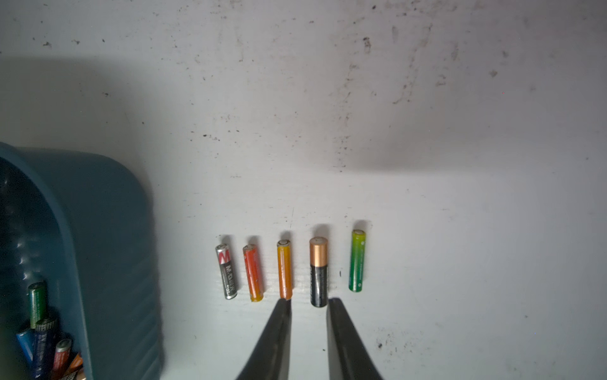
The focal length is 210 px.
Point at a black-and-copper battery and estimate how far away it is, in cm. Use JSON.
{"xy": [319, 243], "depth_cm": 15.4}
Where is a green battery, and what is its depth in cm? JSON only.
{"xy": [359, 236], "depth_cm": 15.4}
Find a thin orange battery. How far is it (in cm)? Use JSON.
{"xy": [251, 259], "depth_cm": 16.6}
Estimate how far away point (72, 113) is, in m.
0.17
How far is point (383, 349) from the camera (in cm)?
17.6
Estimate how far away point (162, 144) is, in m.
0.17
